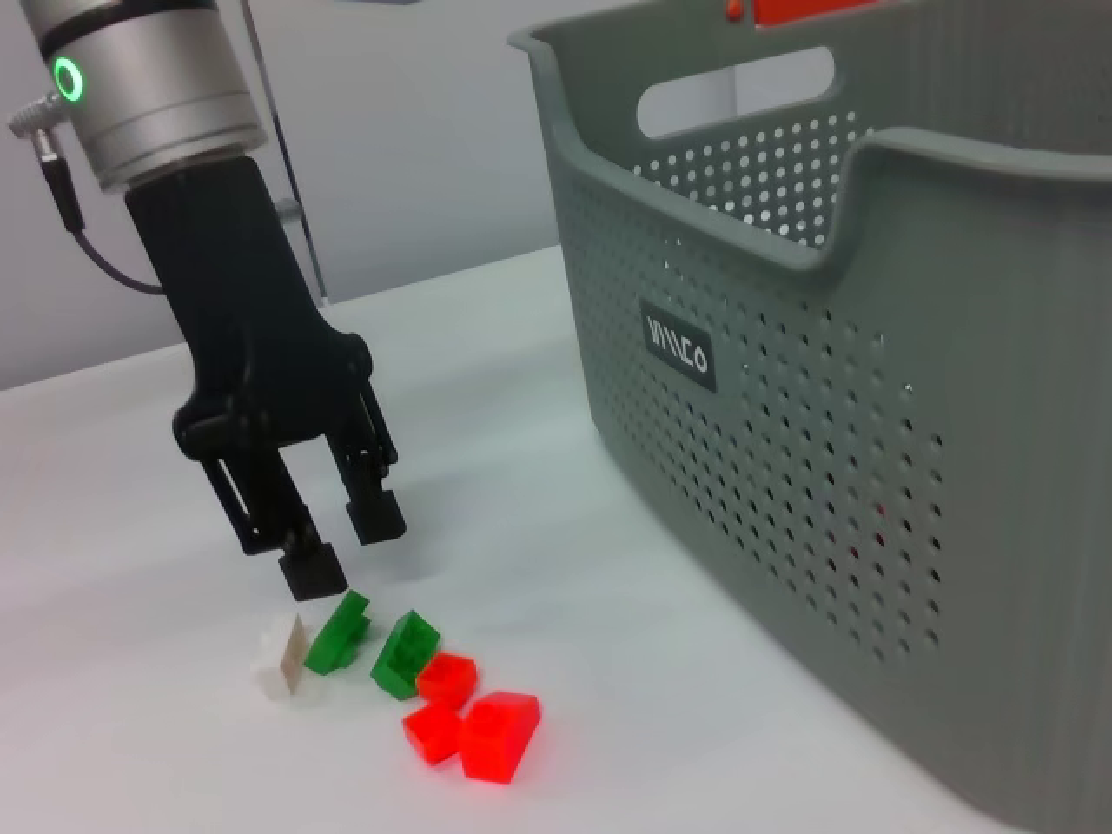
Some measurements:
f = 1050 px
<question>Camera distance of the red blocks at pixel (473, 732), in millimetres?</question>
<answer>352 millimetres</answer>
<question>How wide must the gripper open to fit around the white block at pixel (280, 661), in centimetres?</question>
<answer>1.8 centimetres</answer>
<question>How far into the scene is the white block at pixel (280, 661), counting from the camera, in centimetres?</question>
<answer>39.9 centimetres</answer>
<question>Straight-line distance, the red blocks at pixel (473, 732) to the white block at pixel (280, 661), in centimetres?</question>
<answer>9.1 centimetres</answer>
